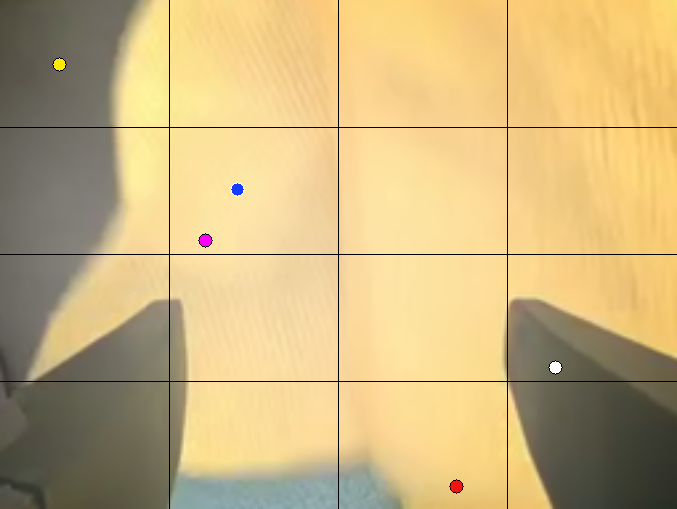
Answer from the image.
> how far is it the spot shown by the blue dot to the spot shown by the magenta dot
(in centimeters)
Roughly 1.4 cm
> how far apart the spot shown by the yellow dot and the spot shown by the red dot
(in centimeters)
Roughly 23.4 cm
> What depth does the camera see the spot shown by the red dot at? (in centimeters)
Roughly 17.8 cm
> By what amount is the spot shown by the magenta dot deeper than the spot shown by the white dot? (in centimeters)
Roughly 7.9 cm
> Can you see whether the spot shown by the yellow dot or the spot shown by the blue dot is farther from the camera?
The spot shown by the yellow dot
